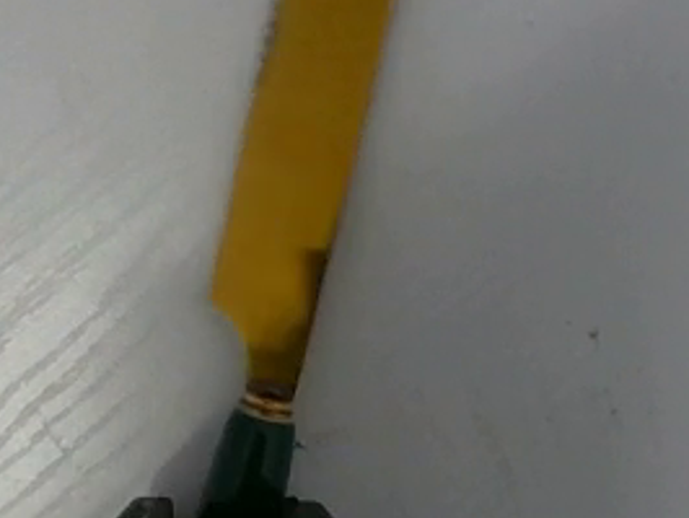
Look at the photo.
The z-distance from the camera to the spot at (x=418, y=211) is 149 mm.
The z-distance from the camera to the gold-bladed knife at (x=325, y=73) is 144 mm.
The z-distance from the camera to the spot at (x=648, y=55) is 152 mm.
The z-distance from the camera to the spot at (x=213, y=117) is 146 mm.
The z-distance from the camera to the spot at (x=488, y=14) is 150 mm.
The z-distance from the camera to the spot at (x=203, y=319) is 146 mm.
